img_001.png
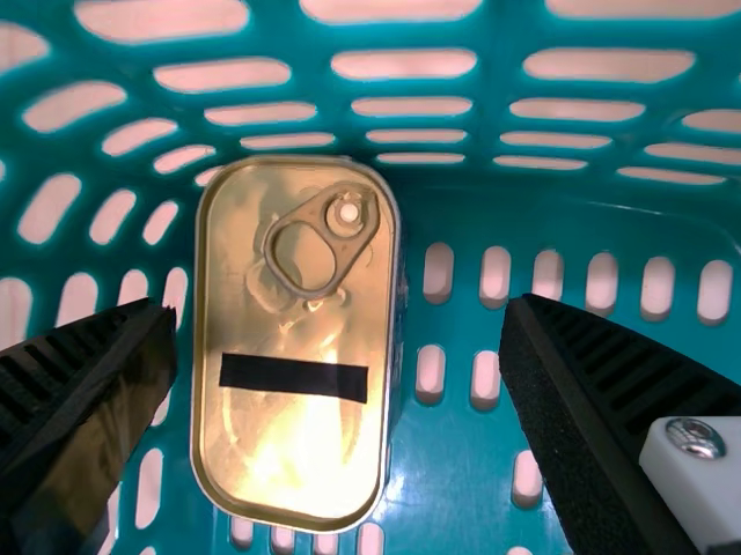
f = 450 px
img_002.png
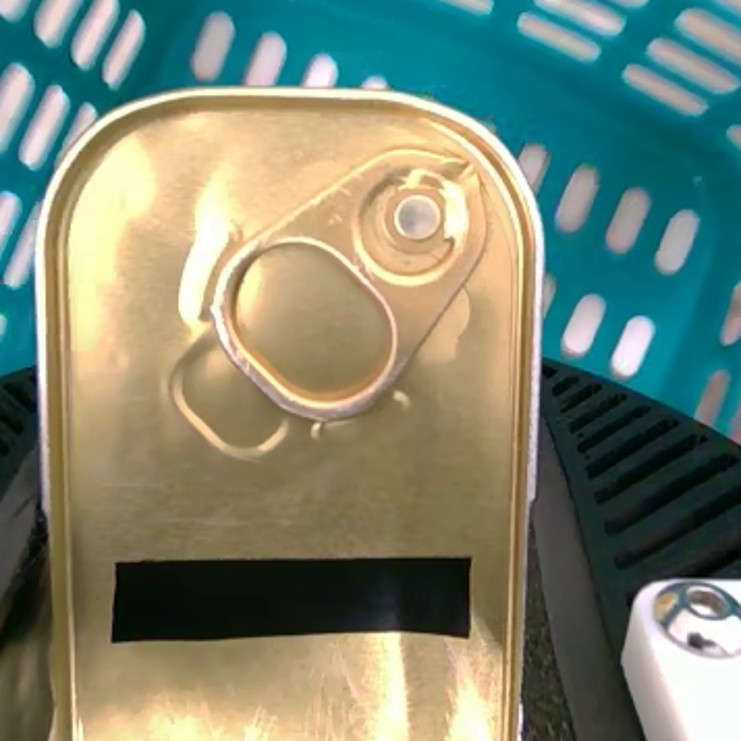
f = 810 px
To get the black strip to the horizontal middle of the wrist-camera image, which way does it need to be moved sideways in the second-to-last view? Right
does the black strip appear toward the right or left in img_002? Left
